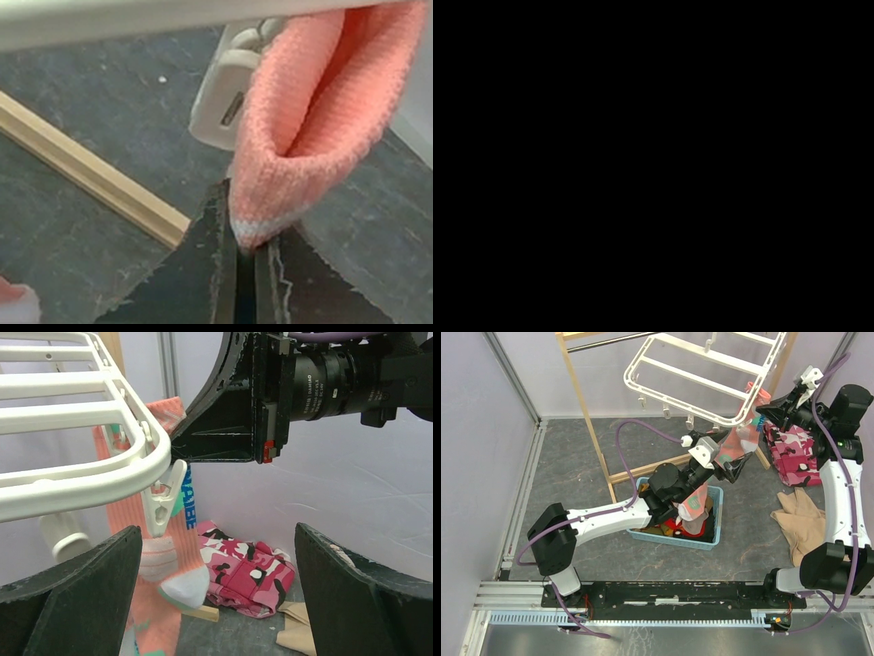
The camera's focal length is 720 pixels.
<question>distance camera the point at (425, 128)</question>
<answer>66.7cm</answer>
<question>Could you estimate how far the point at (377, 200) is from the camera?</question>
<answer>62.5cm</answer>
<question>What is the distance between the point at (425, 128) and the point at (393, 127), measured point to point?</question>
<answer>2.9cm</answer>
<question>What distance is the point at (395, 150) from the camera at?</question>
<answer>65.7cm</answer>
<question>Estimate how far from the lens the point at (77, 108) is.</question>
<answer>64.3cm</answer>
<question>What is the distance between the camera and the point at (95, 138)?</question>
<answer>62.8cm</answer>
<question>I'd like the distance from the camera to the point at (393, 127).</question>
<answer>67.3cm</answer>
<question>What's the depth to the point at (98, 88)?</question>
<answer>65.8cm</answer>
